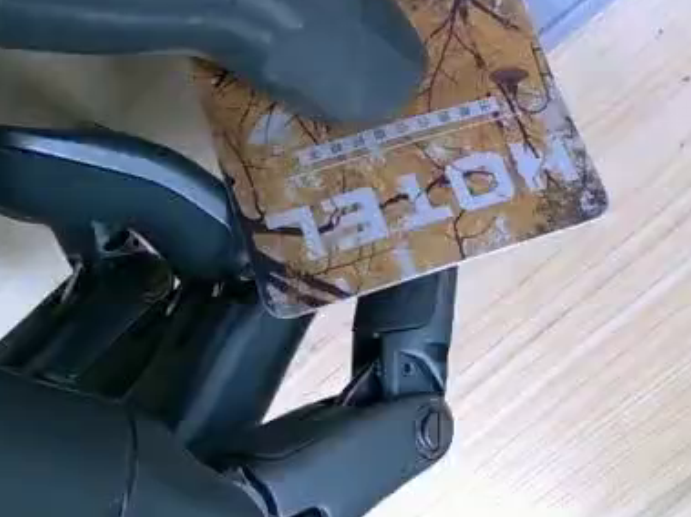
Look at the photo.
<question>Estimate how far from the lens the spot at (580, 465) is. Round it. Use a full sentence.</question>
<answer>The estimated depth of the spot at (580, 465) from the camera is 0.27 m.</answer>
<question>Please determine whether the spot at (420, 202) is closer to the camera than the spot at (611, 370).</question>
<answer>Yes</answer>
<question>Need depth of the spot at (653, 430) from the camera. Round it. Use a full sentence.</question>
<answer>The picture puts the spot at (653, 430) at a depth of 0.27 m.</answer>
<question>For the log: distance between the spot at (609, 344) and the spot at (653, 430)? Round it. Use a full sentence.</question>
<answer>Measured point to point, the spot at (609, 344) and the spot at (653, 430) are 0.05 m apart.</answer>
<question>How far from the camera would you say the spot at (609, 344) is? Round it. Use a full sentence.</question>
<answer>From the lens, the spot at (609, 344) is about 0.24 m away.</answer>
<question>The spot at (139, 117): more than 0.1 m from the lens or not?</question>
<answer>Yes</answer>
